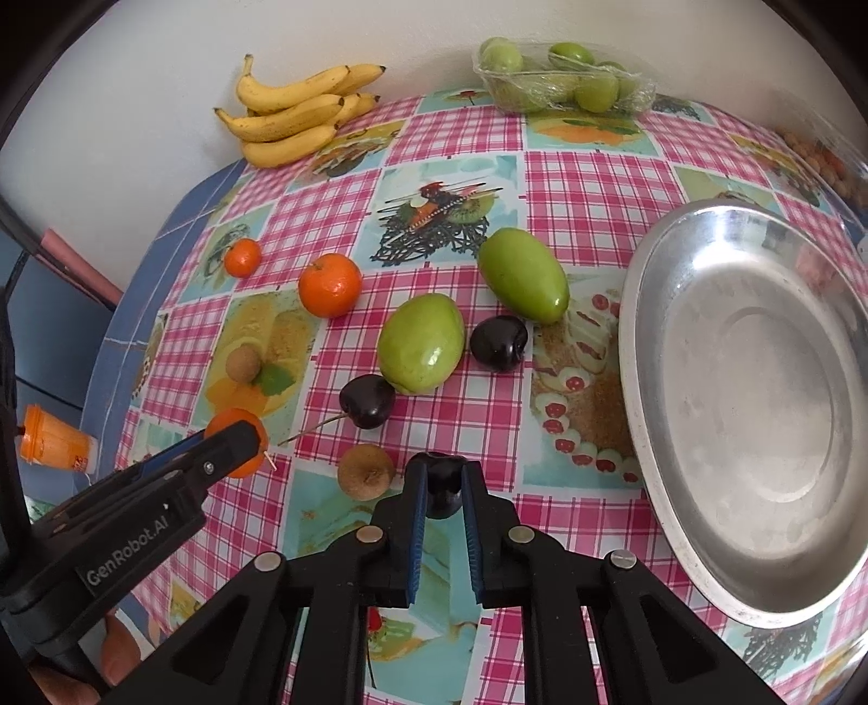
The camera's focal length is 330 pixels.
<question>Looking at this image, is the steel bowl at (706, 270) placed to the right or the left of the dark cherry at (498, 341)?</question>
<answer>Right</answer>
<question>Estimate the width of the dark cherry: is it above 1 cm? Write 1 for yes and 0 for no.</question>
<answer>1</answer>
